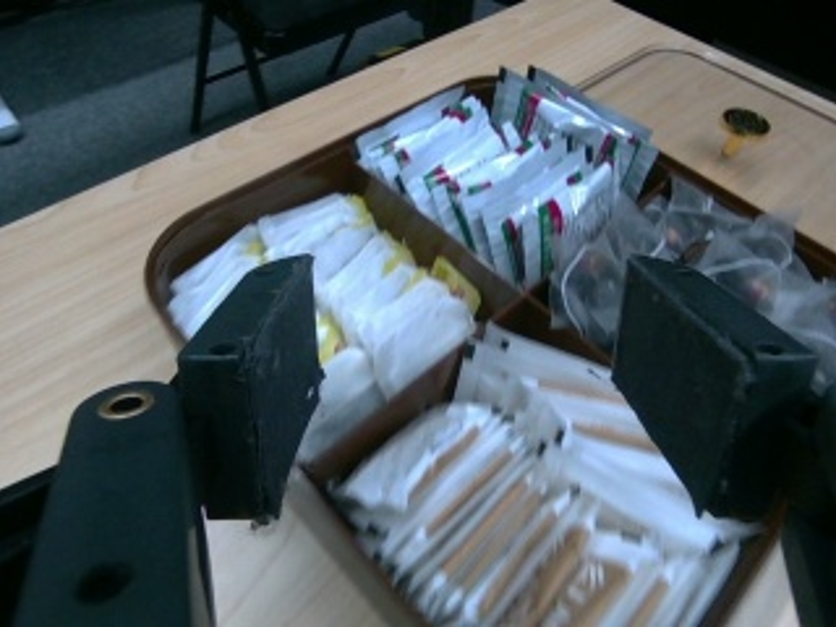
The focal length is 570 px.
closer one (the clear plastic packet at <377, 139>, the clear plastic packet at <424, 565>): the clear plastic packet at <424, 565>
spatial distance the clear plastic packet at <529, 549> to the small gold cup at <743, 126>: 34 cm
